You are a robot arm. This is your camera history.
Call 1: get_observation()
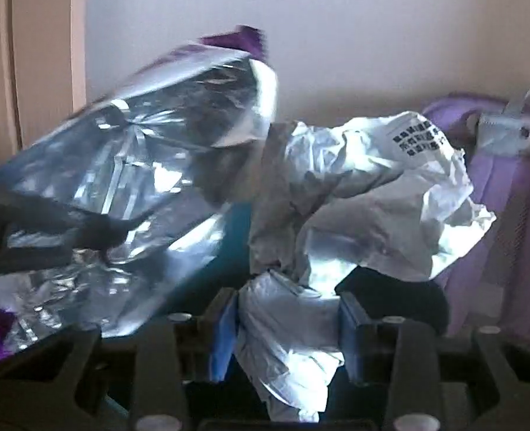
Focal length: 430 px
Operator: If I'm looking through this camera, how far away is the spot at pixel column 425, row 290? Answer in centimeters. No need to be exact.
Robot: About 28 cm.
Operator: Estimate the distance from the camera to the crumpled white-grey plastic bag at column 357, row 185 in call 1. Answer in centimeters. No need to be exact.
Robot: About 12 cm.
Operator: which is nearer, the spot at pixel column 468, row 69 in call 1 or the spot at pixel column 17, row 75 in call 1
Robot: The spot at pixel column 468, row 69 in call 1.
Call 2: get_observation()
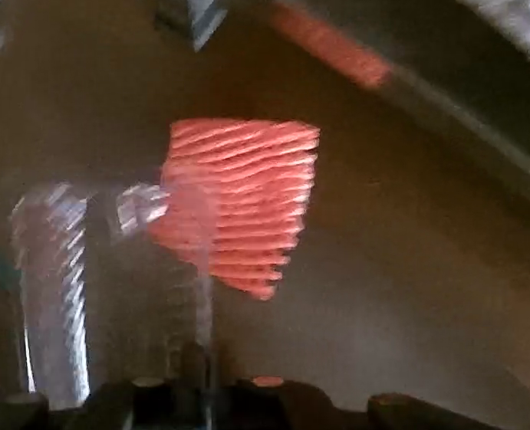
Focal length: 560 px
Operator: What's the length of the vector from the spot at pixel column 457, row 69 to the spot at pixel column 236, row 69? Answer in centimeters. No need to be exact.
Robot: About 15 cm.
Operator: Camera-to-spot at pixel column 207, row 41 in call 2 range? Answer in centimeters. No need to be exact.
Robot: About 36 cm.
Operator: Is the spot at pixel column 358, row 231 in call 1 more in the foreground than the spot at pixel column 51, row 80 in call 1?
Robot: Yes.
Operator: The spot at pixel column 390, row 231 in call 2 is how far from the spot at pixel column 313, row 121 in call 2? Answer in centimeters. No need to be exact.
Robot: About 8 cm.
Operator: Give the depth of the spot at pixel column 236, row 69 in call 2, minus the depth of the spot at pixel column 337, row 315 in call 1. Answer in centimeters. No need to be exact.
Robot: 24 cm.
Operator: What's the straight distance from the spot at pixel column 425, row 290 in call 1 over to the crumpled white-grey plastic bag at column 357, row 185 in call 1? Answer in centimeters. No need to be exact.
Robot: About 18 cm.
